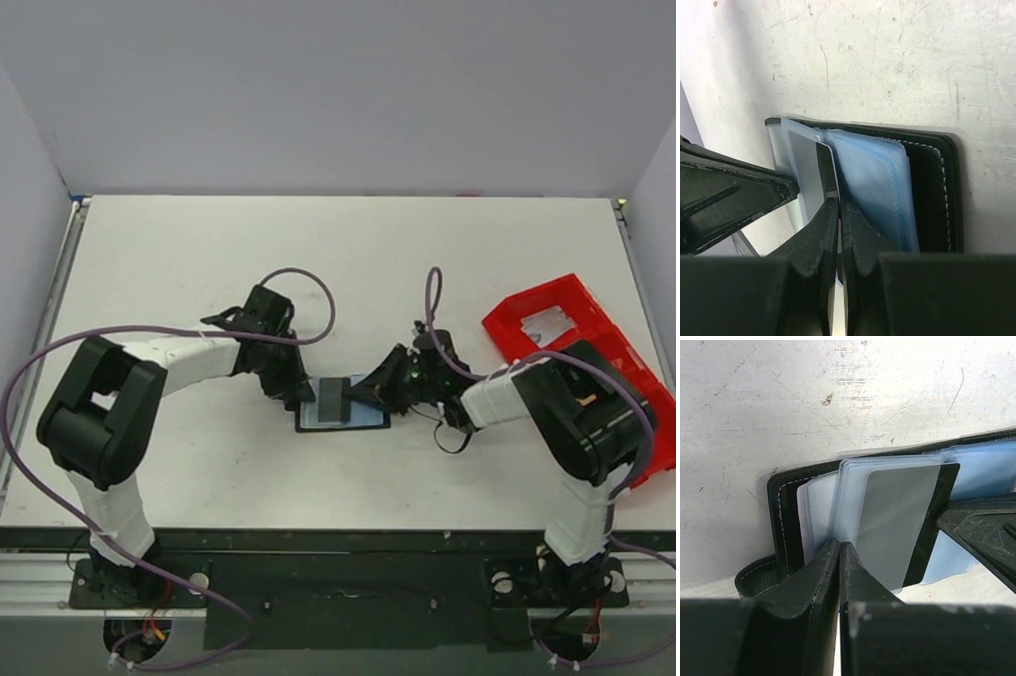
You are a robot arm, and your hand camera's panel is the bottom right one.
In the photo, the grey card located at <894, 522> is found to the right of the gripper.
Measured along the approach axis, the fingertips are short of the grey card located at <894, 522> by 0.6 inches.
